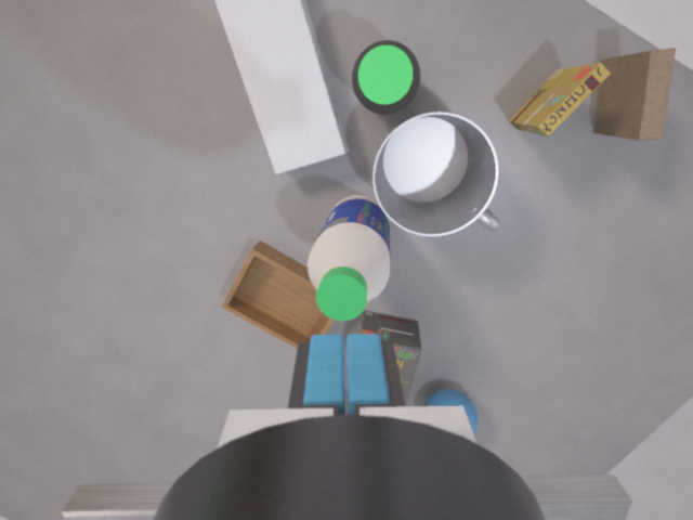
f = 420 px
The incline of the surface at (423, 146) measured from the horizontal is 0 degrees.
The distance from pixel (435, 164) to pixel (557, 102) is 0.106 meters.
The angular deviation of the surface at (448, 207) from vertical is 5 degrees.
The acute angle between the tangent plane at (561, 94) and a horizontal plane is 89 degrees.
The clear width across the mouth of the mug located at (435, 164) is 0.081 meters.
